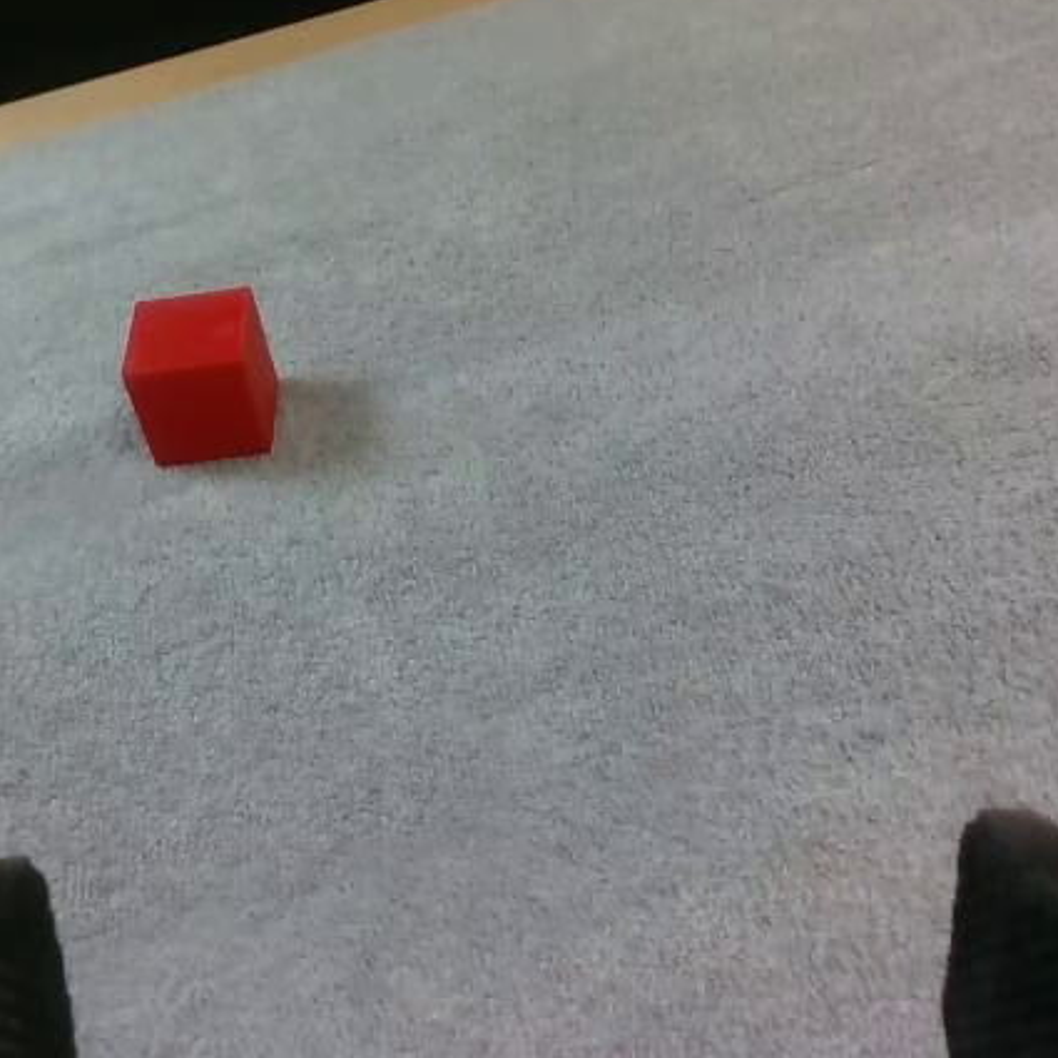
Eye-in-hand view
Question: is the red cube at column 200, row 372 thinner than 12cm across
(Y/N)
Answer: Y

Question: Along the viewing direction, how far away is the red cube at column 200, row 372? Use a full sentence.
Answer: The camera is separated from the red cube at column 200, row 372 by 46cm.

